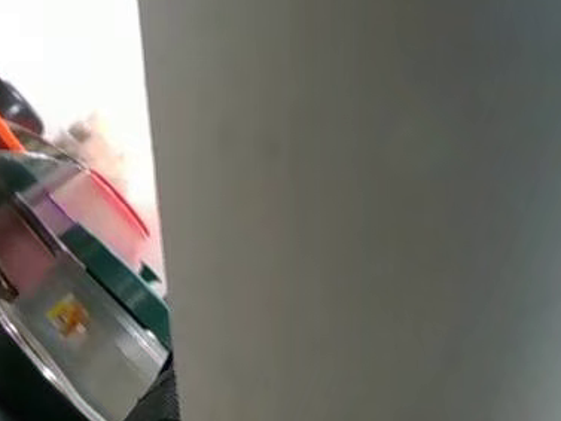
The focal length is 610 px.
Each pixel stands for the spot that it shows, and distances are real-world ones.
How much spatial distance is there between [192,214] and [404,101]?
2.1cm

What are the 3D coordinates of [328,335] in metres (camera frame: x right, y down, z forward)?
(0.004, 0.011, 0.051)

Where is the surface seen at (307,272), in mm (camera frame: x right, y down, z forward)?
(2, 5, 50)

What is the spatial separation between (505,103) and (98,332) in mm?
954

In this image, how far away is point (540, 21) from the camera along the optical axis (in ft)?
0.14

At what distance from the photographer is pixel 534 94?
1.75 inches

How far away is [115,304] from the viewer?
950mm

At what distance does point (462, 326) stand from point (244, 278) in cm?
1.9

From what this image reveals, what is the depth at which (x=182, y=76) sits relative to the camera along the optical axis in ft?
0.17

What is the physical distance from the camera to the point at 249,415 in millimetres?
54

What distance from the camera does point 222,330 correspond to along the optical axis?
0.05m

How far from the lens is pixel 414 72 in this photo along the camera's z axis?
4.5 centimetres

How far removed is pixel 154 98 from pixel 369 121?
20 mm

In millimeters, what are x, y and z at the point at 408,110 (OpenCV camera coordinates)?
(10, -7, 46)

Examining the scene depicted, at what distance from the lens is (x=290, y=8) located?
0.05 m

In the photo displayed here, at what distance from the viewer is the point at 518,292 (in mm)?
48

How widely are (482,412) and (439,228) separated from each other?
17 mm

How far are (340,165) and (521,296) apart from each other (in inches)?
0.71
